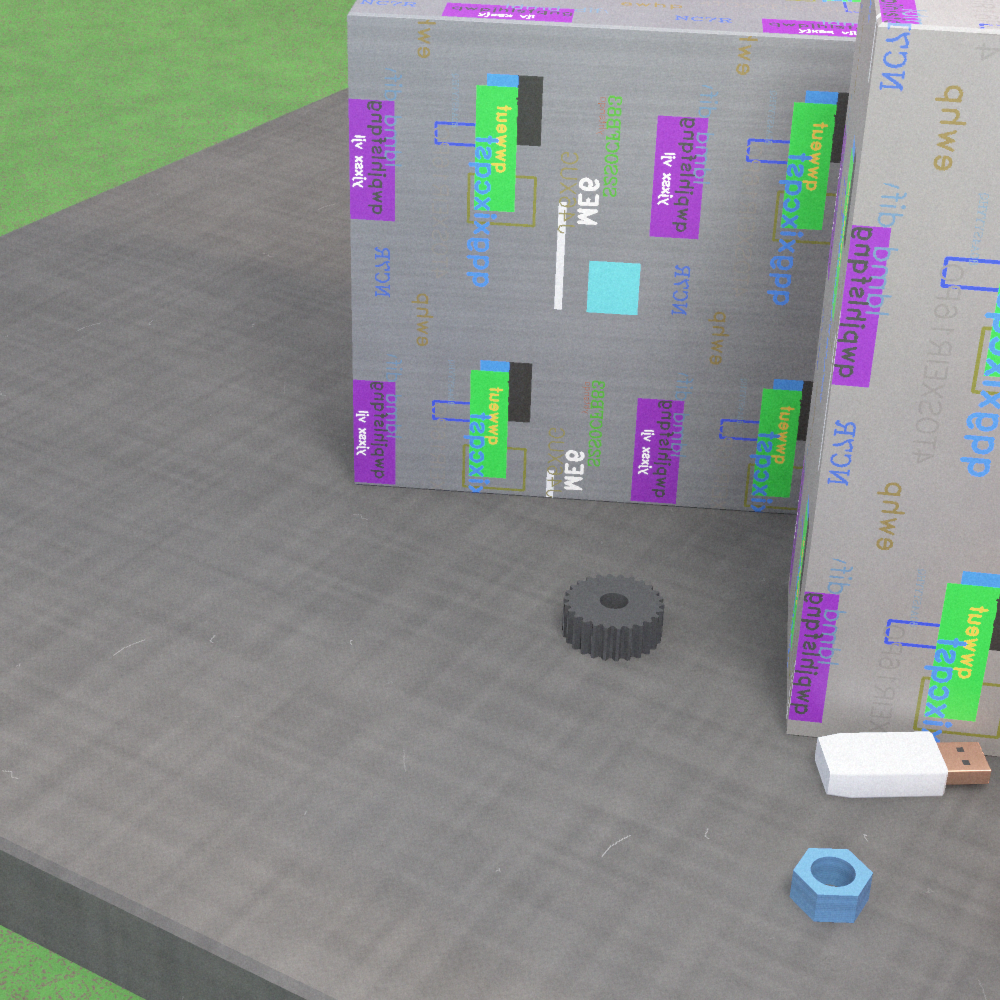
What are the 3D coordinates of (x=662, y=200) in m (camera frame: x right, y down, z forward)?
(0.047, -0.087, 0.536)

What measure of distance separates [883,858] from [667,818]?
2.08 inches

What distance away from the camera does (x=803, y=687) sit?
0.48m

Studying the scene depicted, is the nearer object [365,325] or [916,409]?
[916,409]

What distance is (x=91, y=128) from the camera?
2.76 m

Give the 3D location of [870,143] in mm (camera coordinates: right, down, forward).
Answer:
(81, -78, 403)

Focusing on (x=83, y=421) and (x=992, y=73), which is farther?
(x=83, y=421)

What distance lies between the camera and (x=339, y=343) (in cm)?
68.7

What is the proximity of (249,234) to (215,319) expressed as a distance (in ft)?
0.29

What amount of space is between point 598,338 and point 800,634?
133 mm

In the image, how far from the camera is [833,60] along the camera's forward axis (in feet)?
1.68

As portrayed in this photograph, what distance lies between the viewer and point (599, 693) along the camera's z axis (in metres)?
0.50

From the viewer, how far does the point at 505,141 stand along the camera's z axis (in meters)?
0.53

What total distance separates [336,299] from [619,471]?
0.19 metres

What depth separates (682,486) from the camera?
1.911 feet

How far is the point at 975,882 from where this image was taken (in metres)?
0.44
